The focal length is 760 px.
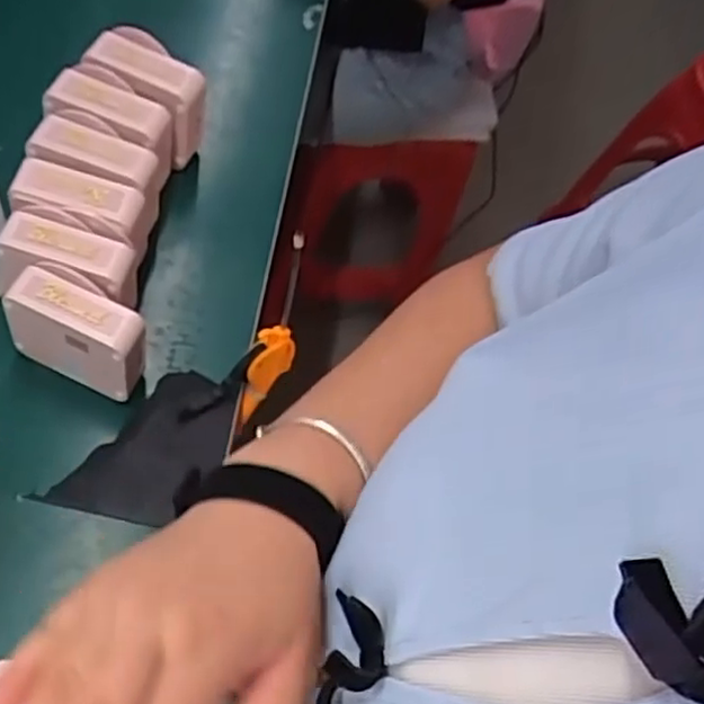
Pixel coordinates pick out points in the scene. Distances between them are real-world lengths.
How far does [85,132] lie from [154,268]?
144mm

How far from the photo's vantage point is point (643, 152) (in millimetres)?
1726

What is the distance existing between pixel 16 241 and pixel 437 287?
41.6 centimetres

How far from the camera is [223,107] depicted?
2.991ft

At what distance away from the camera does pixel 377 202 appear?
169.3cm

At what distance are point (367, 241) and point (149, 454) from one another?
1097 mm

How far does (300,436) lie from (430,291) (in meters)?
0.132

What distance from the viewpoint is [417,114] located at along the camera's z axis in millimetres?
1252

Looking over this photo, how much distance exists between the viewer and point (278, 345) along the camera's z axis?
73.9 cm

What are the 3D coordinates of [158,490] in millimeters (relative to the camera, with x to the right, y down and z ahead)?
(-176, 127, 662)

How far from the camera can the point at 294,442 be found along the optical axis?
34.9cm

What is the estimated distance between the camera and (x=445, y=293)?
0.440m

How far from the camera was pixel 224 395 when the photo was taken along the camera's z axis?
72.9 centimetres

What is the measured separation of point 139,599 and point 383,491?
0.116 metres

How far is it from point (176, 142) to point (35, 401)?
30.7 cm

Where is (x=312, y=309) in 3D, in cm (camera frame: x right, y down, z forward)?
(-9.0, -6.9, 151.5)

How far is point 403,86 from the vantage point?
3.903 feet

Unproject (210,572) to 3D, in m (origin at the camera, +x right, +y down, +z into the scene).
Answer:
(-0.051, 0.080, 0.260)
